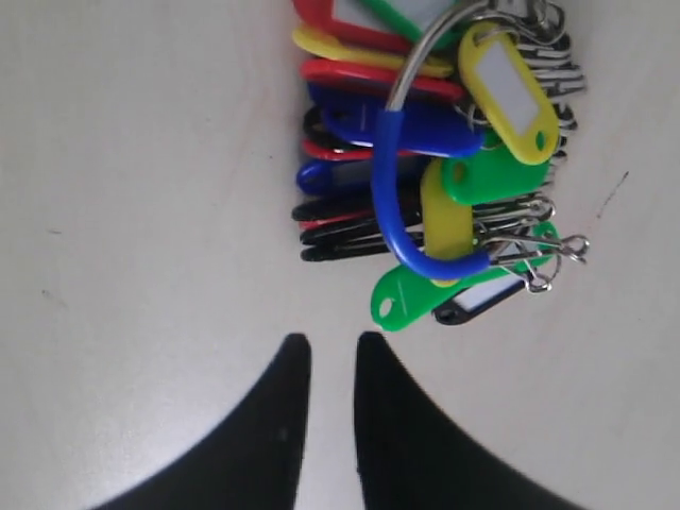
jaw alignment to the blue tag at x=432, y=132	0.027 m right, 0.048 m up.
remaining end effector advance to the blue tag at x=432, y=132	0.042 m.
